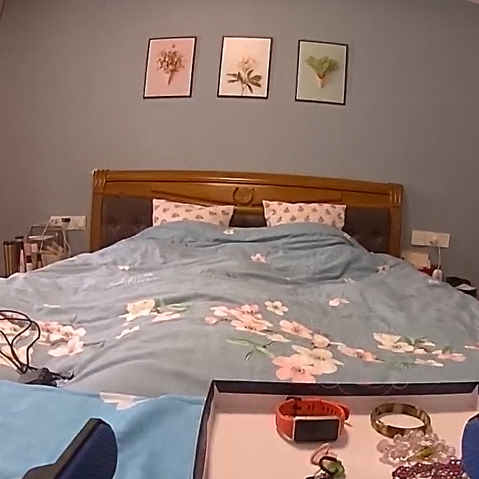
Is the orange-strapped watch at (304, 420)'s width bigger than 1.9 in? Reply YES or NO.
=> YES
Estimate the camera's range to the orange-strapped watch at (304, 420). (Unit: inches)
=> 14.4 in
